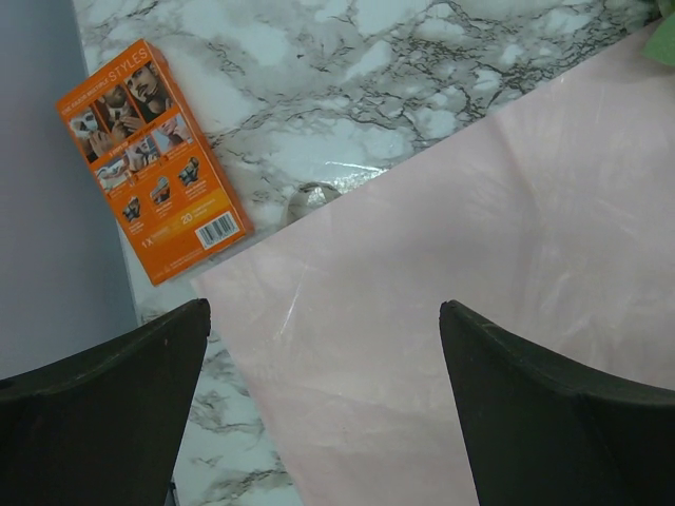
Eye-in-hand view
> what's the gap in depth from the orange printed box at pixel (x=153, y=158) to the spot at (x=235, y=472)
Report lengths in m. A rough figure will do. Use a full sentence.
The distance from the camera to the spot at (x=235, y=472) exceeds that to the orange printed box at pixel (x=153, y=158) by 0.06 m.
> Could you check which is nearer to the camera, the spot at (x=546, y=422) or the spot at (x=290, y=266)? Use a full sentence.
In this photo, of the spot at (x=546, y=422) and the spot at (x=290, y=266), the one closer to the camera is the spot at (x=546, y=422).
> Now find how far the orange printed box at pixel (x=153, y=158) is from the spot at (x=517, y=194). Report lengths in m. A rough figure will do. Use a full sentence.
The distance from the spot at (x=517, y=194) to the orange printed box at pixel (x=153, y=158) is 0.29 m.
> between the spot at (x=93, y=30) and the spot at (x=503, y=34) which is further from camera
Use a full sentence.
As for the spot at (x=93, y=30) and the spot at (x=503, y=34), the farther away is the spot at (x=93, y=30).
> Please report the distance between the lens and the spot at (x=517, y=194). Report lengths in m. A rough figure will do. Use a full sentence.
The estimated depth of the spot at (x=517, y=194) from the camera is 0.31 m.
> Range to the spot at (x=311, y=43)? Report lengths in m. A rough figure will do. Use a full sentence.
From the viewpoint of this photo, the spot at (x=311, y=43) is 0.32 m away.
